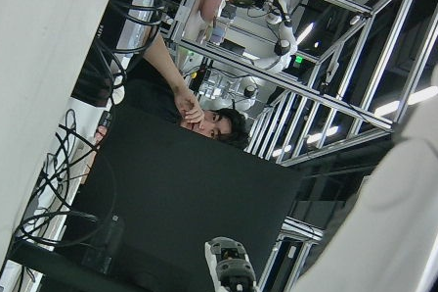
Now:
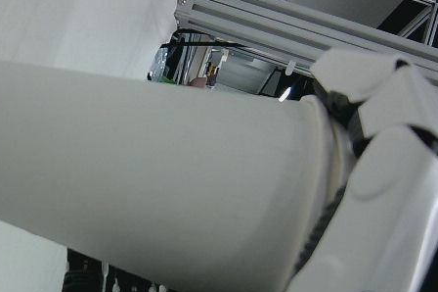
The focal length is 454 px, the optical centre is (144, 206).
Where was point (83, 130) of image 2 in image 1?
out of view
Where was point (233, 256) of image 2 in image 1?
out of view
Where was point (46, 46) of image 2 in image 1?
out of view
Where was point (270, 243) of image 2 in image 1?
out of view
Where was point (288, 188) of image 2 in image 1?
out of view
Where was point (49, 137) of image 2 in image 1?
out of view
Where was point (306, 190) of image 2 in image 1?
out of view
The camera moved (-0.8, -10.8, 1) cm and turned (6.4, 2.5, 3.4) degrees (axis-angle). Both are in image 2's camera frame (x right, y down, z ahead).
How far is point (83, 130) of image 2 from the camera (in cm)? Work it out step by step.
Match in image 1: out of view, so can't triangulate
Depth by eye ≈ 11.7 cm
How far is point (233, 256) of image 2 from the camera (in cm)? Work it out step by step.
Match in image 1: out of view, so can't triangulate
Depth by eye ≈ 10.5 cm
